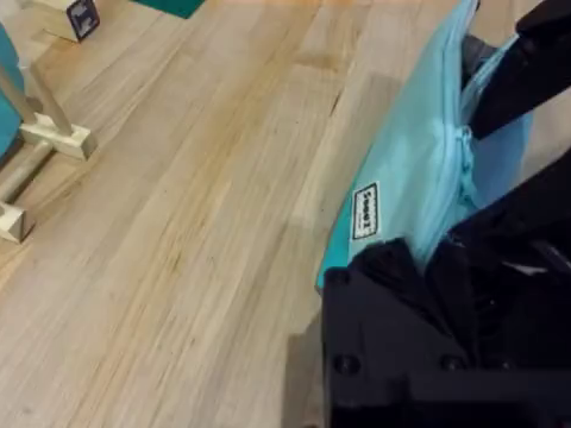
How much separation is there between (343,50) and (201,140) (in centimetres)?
15.5

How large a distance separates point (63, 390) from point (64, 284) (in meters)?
0.06

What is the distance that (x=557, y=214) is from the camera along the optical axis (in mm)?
145

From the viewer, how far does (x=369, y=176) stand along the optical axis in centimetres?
24.5

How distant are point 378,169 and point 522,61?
0.10 m

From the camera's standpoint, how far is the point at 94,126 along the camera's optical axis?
317 mm

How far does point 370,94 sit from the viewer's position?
0.35 m

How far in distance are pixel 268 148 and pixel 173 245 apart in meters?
0.10

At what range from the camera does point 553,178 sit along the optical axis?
154mm

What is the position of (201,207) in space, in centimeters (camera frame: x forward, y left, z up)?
(28.6, 5.4, 0.4)

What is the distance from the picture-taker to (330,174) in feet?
1.00

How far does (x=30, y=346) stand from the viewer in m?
0.24

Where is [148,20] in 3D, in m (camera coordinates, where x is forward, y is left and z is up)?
(0.381, 0.117, 0.165)

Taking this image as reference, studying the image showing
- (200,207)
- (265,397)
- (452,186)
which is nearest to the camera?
(452,186)

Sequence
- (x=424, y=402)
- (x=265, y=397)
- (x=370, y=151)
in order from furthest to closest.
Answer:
1. (x=370, y=151)
2. (x=265, y=397)
3. (x=424, y=402)

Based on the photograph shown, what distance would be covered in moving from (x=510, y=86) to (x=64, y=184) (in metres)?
0.28

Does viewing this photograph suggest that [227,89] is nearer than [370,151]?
No

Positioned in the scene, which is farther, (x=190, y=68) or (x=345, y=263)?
(x=190, y=68)

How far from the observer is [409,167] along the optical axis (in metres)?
0.22

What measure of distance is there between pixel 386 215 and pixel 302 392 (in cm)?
10.4

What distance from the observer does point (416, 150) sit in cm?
21.8

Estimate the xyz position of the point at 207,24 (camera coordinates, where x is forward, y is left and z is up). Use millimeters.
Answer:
(383, 67, 165)

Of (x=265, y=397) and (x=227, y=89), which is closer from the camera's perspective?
(x=265, y=397)
